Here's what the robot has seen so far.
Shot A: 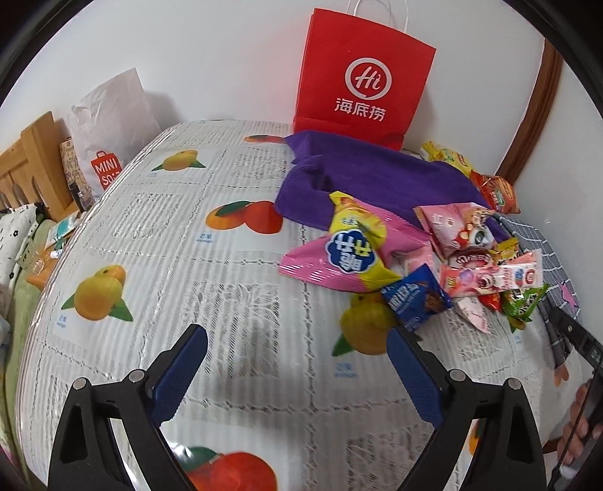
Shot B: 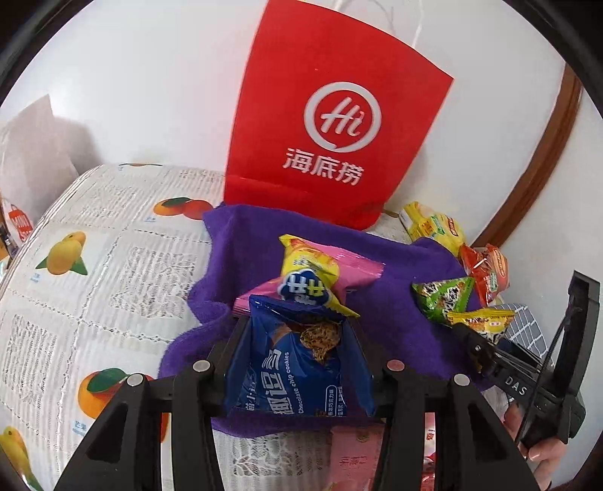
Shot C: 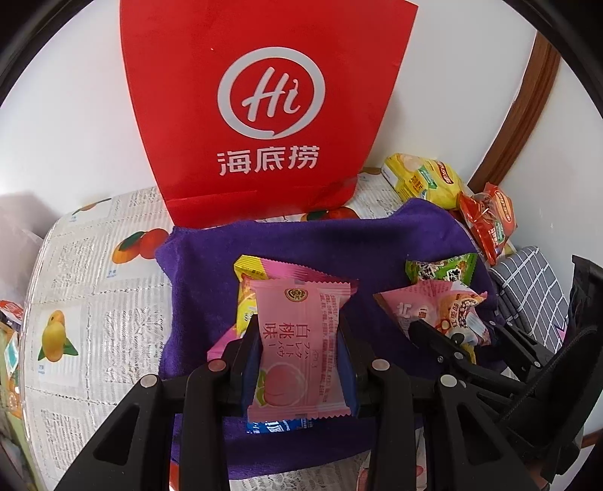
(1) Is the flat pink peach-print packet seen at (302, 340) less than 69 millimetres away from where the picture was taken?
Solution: no
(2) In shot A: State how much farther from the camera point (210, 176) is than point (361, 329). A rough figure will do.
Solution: 109 millimetres
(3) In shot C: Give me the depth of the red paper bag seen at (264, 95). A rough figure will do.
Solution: 141 millimetres
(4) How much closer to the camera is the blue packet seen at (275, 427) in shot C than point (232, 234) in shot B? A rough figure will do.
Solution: 73 millimetres
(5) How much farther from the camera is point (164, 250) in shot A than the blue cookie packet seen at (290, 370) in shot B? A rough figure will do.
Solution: 92 millimetres
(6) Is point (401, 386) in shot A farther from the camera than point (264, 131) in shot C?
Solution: no
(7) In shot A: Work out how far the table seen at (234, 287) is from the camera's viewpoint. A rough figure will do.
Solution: 182 millimetres
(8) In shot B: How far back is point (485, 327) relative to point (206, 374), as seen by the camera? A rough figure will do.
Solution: 102 millimetres
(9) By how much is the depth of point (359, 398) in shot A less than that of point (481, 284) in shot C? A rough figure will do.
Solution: 77 millimetres
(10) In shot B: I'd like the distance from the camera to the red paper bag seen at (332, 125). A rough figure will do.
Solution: 213 millimetres
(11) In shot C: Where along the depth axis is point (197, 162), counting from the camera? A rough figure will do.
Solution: 181 millimetres
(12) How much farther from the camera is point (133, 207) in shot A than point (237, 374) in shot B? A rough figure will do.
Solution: 149 millimetres
